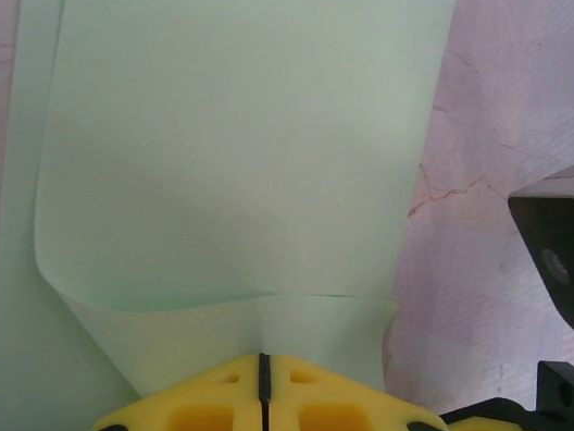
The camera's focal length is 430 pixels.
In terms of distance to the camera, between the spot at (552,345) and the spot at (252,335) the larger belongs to the spot at (552,345).
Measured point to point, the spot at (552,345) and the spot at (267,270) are 0.235 metres apart.
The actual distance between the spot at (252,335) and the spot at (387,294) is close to 0.049 metres.
